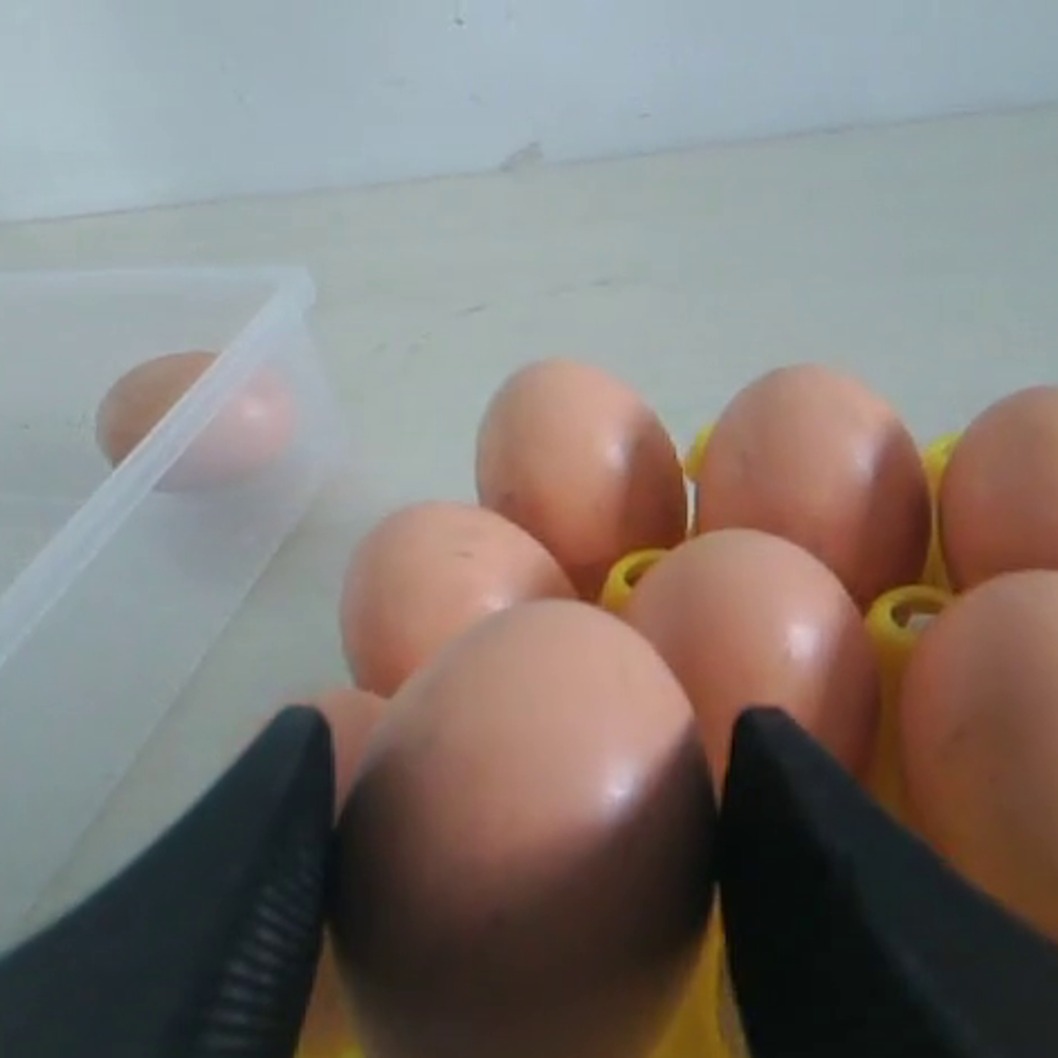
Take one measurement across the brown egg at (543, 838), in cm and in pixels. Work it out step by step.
Actual size: about 3.6 cm
Edge pixels: (340, 838), (710, 838)
Size in the image = 710 - 340 = 370 px
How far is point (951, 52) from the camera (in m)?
0.417
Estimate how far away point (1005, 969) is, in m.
0.073
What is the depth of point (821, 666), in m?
0.158
